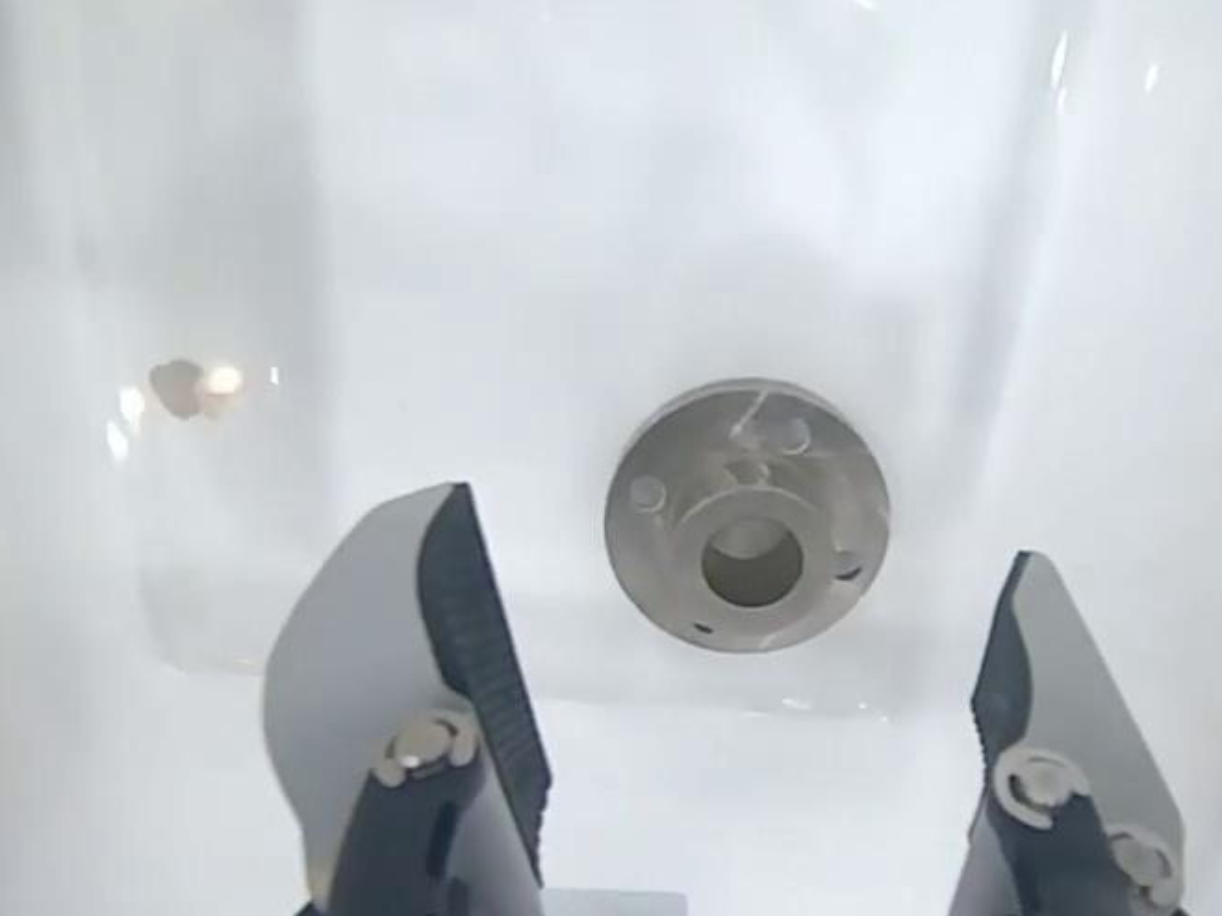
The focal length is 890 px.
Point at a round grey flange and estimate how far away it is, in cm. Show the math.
Pixel: (746, 521)
Opposite edges: (648, 616), (844, 419)
Span in pixels = √((844 − 648)² + (616 − 419)²) = 278 px
Physical span ≈ 5.0 cm
Depth = focal length × physical span ÷ span in pixels = 890 × 5.0 ÷ 278 = 16.0 cm
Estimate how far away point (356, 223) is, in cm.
14.8
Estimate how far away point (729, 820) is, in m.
0.209
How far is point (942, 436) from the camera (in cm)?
16.9
